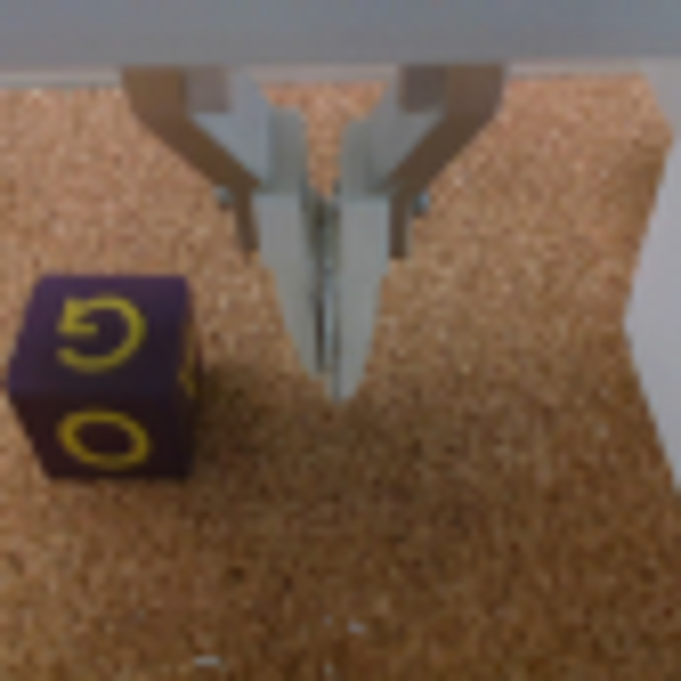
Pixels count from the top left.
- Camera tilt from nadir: 39 deg
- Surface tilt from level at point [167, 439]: 88 deg
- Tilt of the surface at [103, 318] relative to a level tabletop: 1 deg
